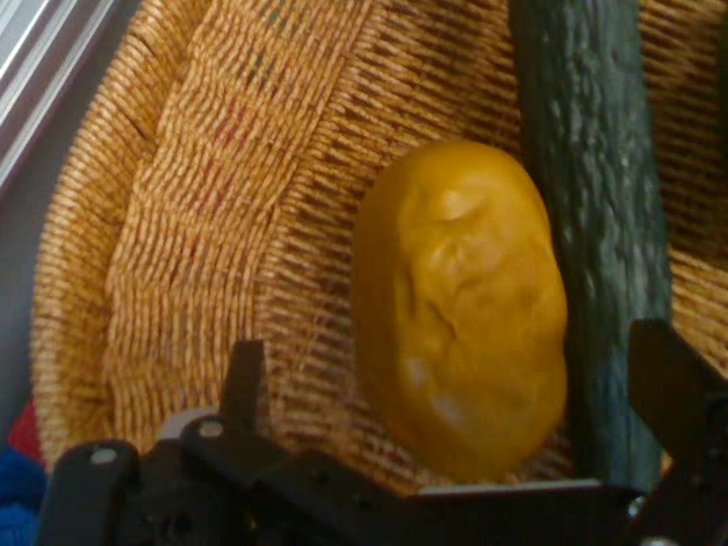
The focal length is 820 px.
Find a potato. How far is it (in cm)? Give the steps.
Position in the image: (459, 308)
Edge pixels: (352, 320), (566, 303)
Apparent span = √((566 − 352)² + (320 − 303)²) = 215 px
True span ≈ 5.9 cm
Distance from the camera = focal length × true span ÷ apparent span = 820 × 5.9 ÷ 215 = 22.5 cm
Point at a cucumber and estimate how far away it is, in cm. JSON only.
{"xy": [587, 166], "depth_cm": 22.4}
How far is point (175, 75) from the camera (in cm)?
25.7
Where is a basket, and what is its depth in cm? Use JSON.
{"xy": [198, 208], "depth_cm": 27.0}
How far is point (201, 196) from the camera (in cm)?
27.0
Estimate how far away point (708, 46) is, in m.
0.28
